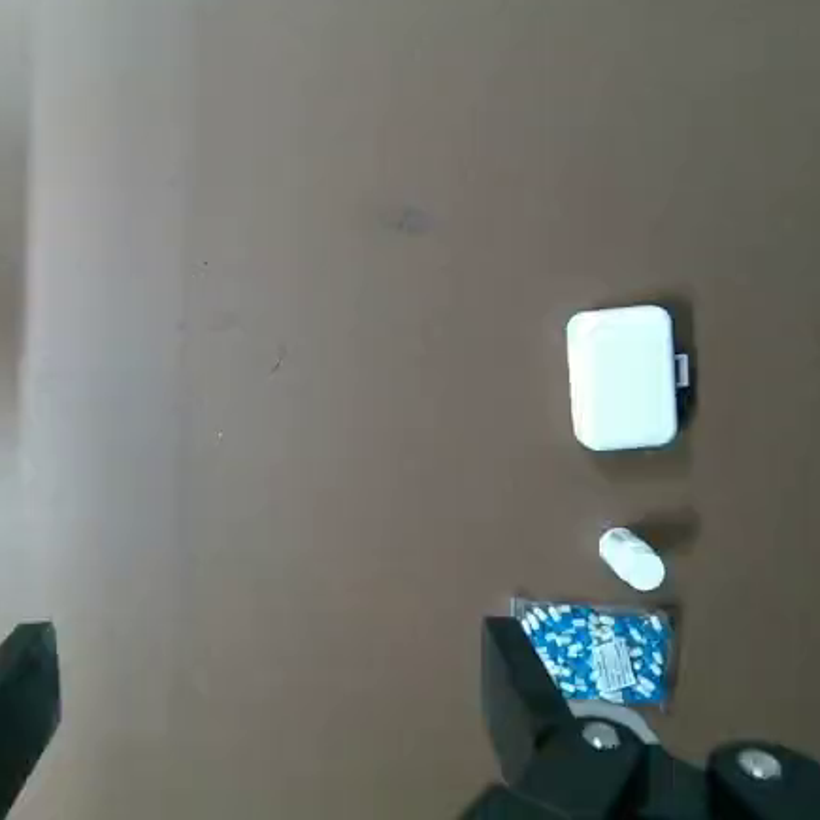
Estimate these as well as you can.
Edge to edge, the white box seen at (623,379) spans 3.0 inches.
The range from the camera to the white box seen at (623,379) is 21.6 inches.
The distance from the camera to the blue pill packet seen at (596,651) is 23.6 inches.
